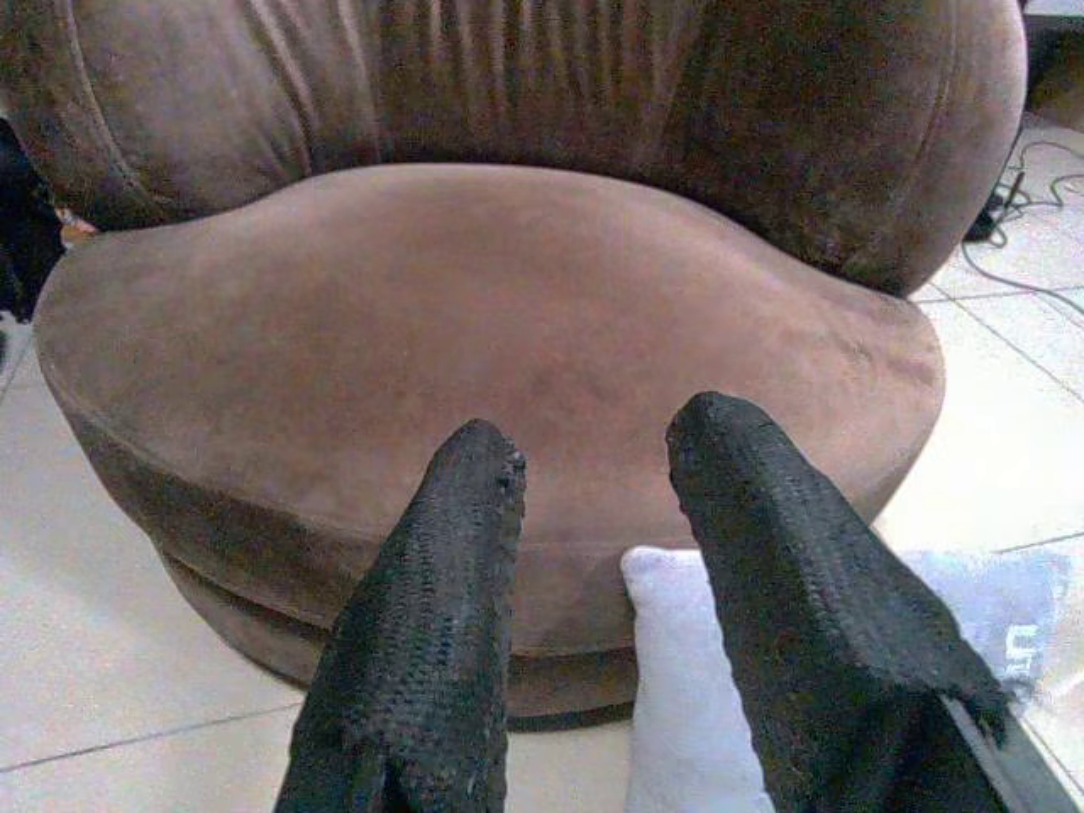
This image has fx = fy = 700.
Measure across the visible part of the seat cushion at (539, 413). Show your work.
Real span: about 67.0 cm
Edges: (38, 341), (908, 467)
Span in pixels = sqrt((908 - 38)^2 + (467 - 341)^2) = 879 px
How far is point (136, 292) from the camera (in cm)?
52.6
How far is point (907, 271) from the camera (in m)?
0.646
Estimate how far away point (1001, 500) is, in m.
0.985
